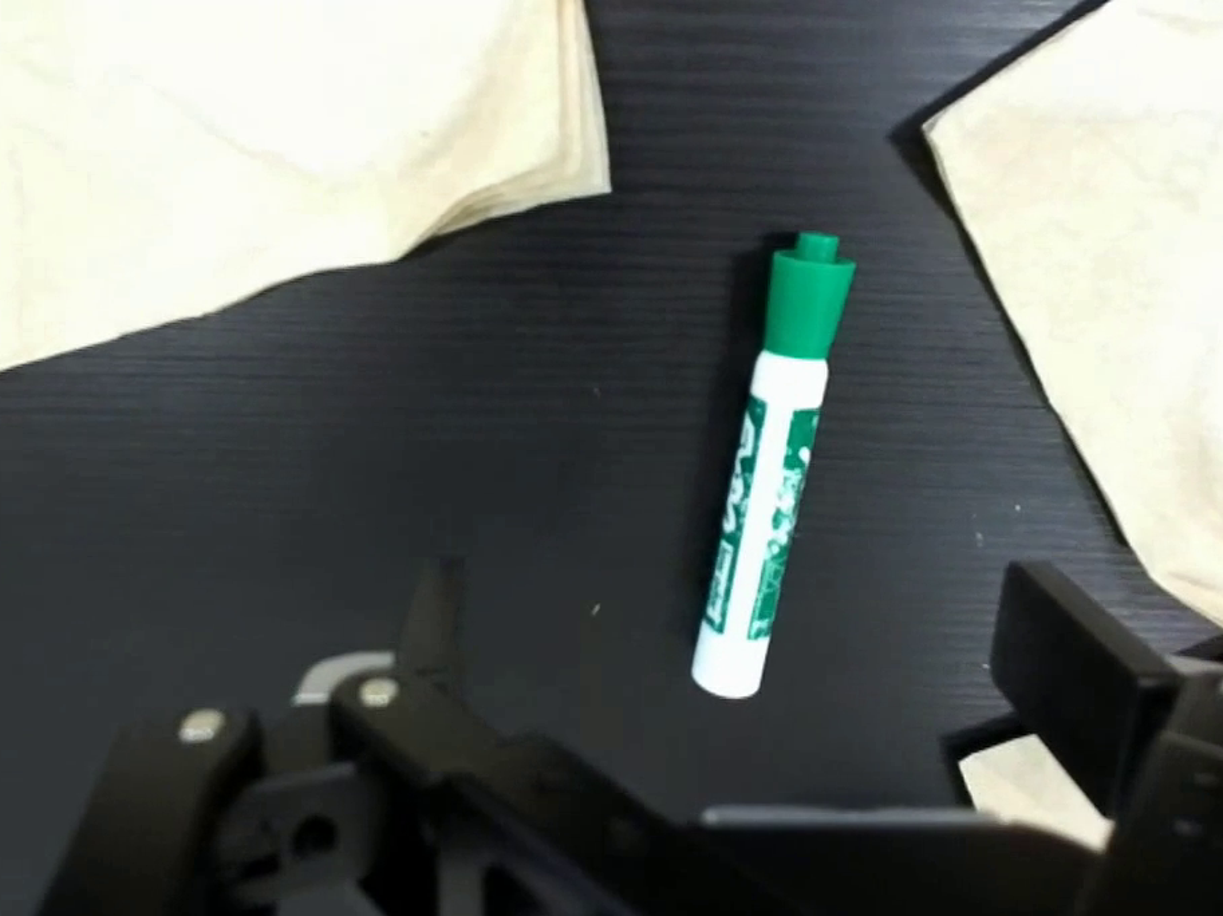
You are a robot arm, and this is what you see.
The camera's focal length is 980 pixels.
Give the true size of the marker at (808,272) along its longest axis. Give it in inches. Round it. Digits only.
5

